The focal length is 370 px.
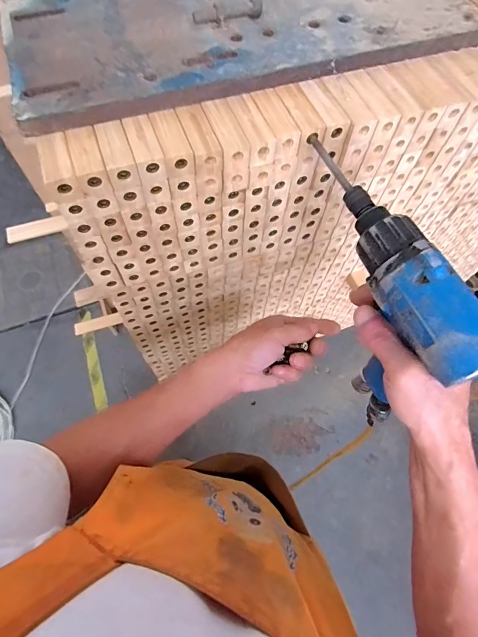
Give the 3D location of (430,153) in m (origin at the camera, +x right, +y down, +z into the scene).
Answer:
(0.209, -0.180, 0.400)

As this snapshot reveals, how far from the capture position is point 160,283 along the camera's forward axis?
0.47 meters

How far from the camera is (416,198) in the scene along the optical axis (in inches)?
18.65

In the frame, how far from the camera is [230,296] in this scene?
55.5 centimetres

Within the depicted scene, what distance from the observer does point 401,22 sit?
37.4 centimetres

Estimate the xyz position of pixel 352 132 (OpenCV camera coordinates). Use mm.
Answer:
(104, -172, 337)

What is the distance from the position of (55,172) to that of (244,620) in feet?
1.13

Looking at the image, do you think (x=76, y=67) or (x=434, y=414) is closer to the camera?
(x=434, y=414)

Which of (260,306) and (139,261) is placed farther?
(260,306)

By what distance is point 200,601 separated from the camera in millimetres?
235

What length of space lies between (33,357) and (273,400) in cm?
104.8

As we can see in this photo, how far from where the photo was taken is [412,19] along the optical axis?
14.83 inches

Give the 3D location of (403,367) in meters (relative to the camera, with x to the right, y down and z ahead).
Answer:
(0.119, 0.036, 0.271)

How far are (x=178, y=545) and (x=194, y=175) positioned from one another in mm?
303

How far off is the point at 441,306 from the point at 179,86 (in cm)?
27.4

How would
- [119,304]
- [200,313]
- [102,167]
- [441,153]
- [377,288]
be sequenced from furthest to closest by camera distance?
1. [200,313]
2. [119,304]
3. [441,153]
4. [102,167]
5. [377,288]

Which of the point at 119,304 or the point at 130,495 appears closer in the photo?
the point at 130,495

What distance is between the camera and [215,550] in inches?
12.24

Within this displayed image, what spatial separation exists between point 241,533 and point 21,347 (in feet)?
5.38

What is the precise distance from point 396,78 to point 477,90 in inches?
3.10

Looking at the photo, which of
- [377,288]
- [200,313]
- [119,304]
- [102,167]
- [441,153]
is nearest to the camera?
[377,288]

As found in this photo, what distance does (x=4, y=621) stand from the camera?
0.18 meters

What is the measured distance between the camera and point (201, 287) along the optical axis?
1.659 ft
